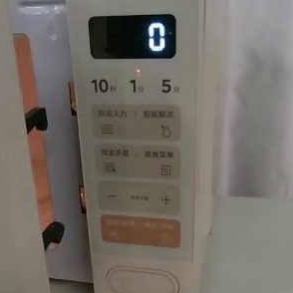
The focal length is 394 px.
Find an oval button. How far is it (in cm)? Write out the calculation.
Pixel: (143, 283)
Opposite edges: (106, 279), (178, 287)
Size in the image = sqrt((178 - 106)^2 + (287 - 279)^2) = 72 px
Real size: about 5.7 cm
Depth = focal length * real size / size in the image = 394 * 5.7 / 72 = 31.2 cm
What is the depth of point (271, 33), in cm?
54.1
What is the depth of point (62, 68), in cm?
24.9
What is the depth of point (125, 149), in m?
0.262
